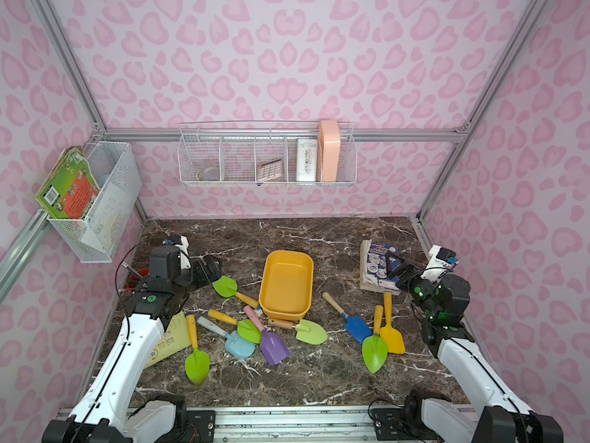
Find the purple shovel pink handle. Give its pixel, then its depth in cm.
(274, 349), 86.8 cm
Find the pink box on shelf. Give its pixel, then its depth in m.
(329, 133), 0.833 m
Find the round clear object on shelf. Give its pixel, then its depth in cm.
(206, 173), 94.8 cm
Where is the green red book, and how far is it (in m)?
(69, 190), 0.733 m
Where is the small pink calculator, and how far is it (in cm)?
(272, 169), 96.3 cm
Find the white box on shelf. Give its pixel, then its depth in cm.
(307, 149), 93.5 cm
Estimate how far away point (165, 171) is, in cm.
110.2
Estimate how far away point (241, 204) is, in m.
1.236
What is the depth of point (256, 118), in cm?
95.8
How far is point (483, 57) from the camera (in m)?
0.823
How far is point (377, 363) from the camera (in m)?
0.848
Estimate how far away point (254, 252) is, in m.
1.123
